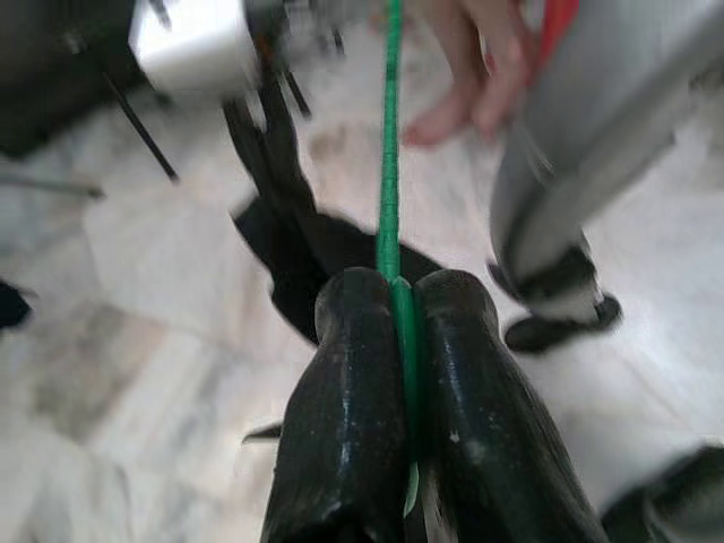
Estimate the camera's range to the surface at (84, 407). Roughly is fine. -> approximately 101 cm
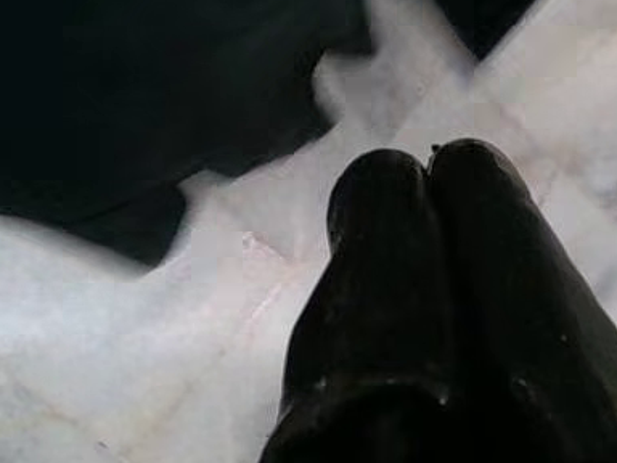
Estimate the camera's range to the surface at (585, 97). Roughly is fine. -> approximately 80 cm
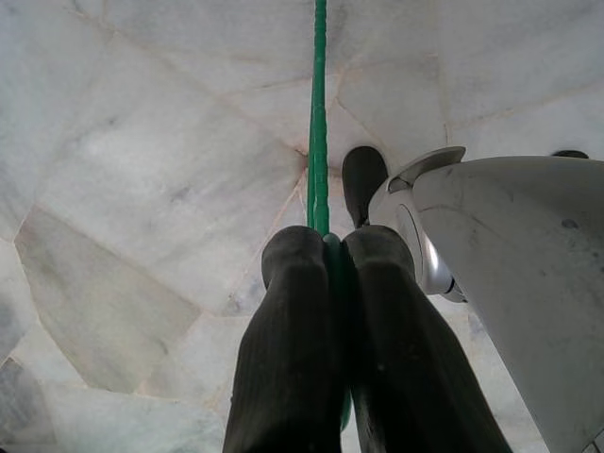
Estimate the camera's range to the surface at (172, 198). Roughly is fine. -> approximately 63 cm
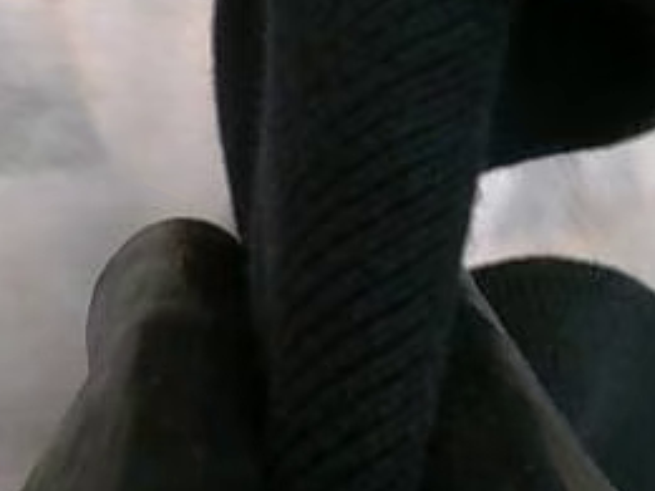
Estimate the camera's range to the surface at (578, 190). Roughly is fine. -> approximately 81 cm
